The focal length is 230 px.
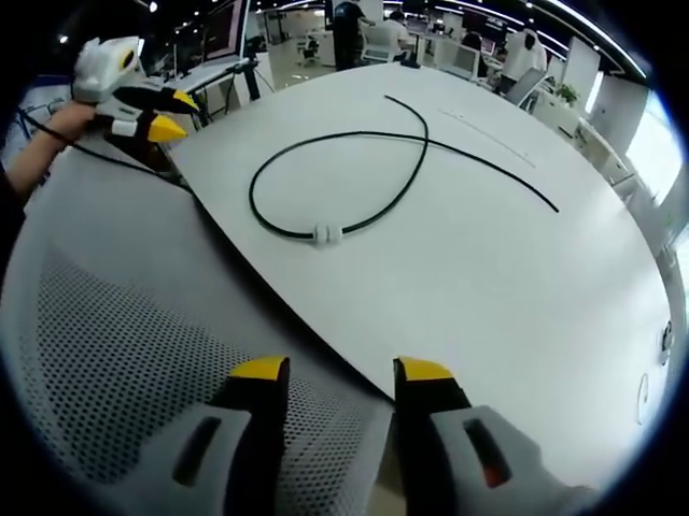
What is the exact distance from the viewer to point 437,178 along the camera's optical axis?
0.316 m

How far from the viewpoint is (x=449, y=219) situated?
10.90 inches

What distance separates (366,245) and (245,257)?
143 mm

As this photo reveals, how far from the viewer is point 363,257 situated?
250 millimetres

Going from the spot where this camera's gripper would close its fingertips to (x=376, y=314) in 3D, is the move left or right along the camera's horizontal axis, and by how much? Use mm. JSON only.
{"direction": "right", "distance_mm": 27}

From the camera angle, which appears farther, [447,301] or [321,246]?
[321,246]

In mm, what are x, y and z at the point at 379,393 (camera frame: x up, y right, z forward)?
(-125, 33, 187)

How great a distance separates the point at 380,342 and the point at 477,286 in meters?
0.131

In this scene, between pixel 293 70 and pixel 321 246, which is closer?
pixel 321 246

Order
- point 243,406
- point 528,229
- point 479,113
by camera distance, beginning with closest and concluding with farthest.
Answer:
point 243,406 → point 528,229 → point 479,113

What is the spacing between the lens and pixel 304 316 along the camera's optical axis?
218 millimetres

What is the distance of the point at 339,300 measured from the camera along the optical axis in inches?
8.93

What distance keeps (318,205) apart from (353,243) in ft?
0.244

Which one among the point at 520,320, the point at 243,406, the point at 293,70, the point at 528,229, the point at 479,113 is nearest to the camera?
the point at 243,406

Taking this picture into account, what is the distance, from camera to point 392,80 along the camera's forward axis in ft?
1.928

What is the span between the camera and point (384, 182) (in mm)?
310

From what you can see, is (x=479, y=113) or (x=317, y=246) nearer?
(x=317, y=246)

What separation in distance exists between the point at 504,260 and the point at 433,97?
563mm

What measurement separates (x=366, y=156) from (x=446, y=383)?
1.137 feet

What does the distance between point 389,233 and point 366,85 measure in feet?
1.903

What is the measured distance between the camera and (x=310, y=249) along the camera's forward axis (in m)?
0.256

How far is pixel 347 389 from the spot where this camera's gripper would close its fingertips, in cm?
6.9

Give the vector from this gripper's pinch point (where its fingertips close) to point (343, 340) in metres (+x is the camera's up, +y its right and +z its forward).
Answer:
(-0.013, -0.005, 0.081)

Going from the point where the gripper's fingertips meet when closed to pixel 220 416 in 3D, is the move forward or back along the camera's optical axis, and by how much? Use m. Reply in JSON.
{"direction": "back", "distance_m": 0.072}

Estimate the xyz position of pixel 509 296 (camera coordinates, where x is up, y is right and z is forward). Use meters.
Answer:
(-0.042, 0.201, 0.222)

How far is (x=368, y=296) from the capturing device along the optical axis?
0.751 feet

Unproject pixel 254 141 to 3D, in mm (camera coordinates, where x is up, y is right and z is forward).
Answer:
(239, -179, 380)
